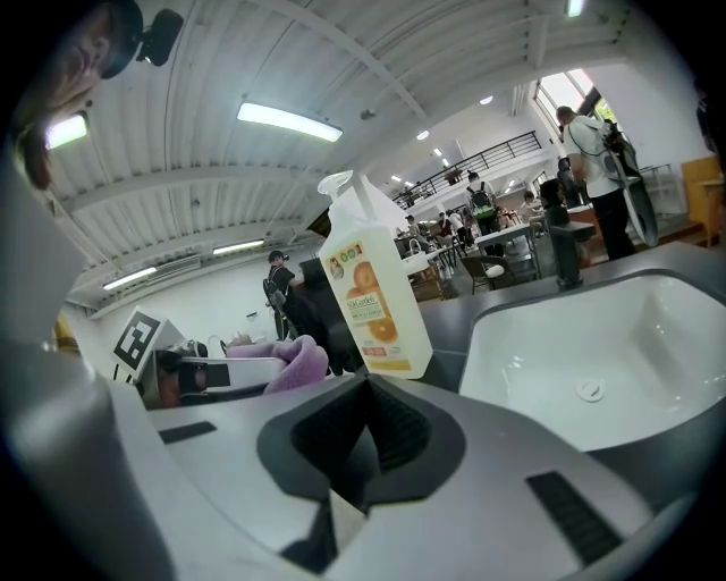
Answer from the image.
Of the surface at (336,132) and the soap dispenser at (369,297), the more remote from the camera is the surface at (336,132).
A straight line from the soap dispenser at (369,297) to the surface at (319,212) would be 424.9 centimeters long.
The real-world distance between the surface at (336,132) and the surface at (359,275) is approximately 234.3 centimeters.
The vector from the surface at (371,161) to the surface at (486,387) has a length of 337.3 centimeters.
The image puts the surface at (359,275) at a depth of 20.2 centimeters.
